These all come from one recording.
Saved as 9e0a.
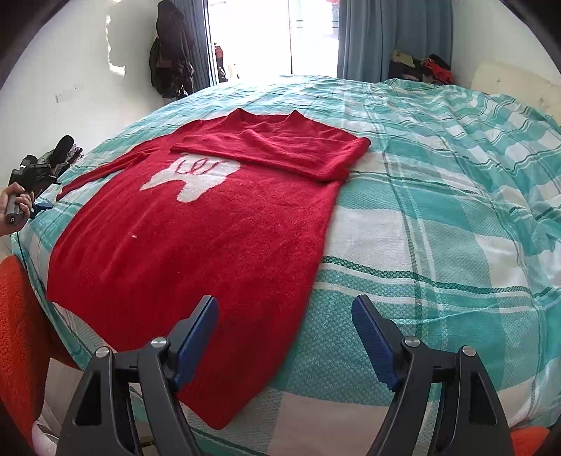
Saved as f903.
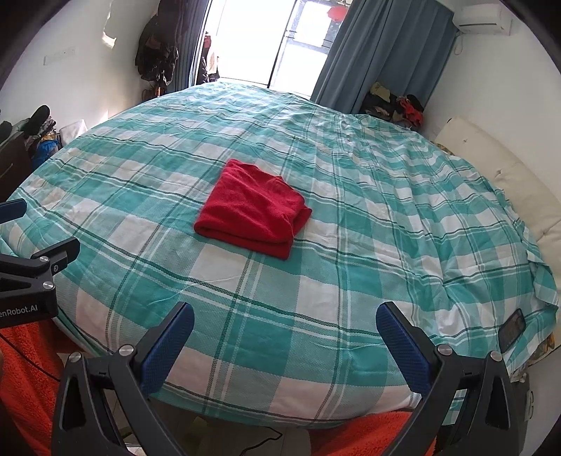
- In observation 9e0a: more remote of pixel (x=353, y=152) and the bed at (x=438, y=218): Pixel (x=353, y=152)
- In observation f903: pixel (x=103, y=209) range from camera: 323 millimetres
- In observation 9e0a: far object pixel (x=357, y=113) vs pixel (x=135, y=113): Pixel (x=135, y=113)
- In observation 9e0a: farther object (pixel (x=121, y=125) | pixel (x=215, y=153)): Pixel (x=121, y=125)
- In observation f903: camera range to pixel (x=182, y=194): 415 millimetres
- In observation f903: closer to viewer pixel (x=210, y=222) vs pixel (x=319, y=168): Pixel (x=210, y=222)
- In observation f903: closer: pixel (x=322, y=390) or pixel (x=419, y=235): Pixel (x=322, y=390)
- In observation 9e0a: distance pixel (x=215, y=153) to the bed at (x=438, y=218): 302 millimetres
